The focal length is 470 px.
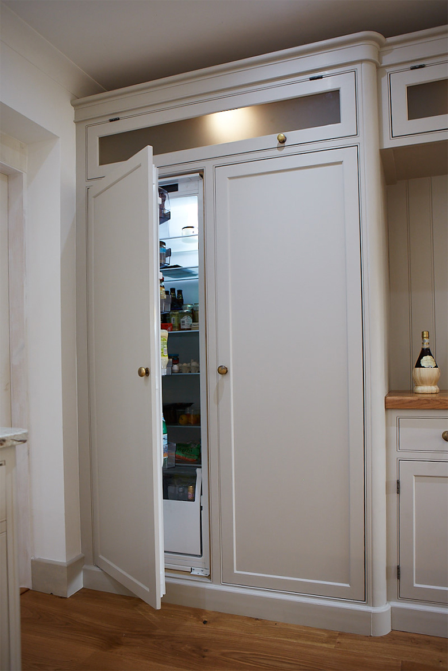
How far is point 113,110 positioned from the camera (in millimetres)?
2371

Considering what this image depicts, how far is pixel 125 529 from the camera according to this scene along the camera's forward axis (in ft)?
6.98

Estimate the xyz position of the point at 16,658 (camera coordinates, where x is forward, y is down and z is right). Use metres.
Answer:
(1.28, 0.88, -0.56)

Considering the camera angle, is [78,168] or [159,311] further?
[78,168]

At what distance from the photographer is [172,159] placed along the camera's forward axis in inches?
89.0

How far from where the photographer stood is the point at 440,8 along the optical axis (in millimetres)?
1973

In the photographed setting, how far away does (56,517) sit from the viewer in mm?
2340

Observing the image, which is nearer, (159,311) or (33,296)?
(159,311)

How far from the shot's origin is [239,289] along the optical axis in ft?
6.99

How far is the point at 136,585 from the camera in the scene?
6.62 feet

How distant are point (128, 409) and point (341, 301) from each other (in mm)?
1037

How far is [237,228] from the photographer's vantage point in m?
2.14

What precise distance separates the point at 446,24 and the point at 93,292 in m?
2.02

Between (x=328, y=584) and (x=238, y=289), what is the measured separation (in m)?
1.31

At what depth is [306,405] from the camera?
2025 millimetres

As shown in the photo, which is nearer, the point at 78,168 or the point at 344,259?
the point at 344,259

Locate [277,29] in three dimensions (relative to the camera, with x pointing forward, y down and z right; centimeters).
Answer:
(209, -135, 24)

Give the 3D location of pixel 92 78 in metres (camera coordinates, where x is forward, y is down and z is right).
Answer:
(2.43, -1.32, -0.68)

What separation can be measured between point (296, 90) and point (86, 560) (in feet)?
8.02

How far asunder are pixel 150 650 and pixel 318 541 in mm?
793

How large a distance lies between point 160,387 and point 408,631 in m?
1.42
